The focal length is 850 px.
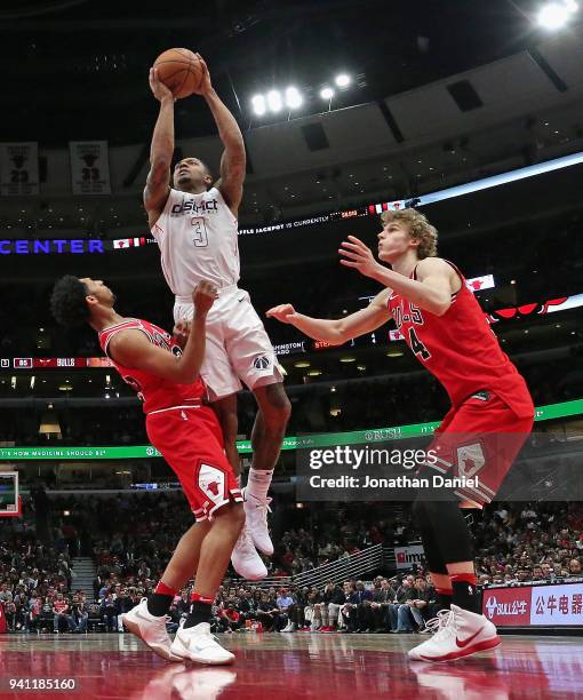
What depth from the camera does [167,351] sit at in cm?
495

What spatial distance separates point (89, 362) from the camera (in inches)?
1524

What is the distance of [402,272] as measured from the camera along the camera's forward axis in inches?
206

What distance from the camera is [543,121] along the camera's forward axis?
3247 cm

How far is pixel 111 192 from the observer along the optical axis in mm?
35656

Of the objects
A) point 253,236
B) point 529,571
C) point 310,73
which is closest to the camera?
point 529,571

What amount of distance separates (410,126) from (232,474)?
98.5ft

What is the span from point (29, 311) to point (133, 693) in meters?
37.9

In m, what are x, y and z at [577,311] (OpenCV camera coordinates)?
(10.54, -1.41, 31.17)

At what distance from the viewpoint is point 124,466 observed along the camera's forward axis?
41.7 metres

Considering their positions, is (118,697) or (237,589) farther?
(237,589)

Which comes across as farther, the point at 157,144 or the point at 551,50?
the point at 551,50

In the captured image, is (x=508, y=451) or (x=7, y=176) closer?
(x=508, y=451)

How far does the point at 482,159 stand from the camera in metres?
34.6

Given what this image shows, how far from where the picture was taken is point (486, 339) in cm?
484

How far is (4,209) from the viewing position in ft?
122

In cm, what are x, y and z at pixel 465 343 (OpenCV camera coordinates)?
(99, -4, 479)

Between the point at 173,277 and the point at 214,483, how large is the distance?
1536 millimetres

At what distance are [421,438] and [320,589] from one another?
848 centimetres

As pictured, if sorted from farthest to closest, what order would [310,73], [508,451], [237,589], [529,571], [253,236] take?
1. [253,236]
2. [310,73]
3. [237,589]
4. [529,571]
5. [508,451]

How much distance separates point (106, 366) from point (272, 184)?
11451mm

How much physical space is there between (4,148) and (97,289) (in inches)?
1230

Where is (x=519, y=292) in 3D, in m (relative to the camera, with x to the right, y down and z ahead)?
(8.85, -2.24, 32.88)
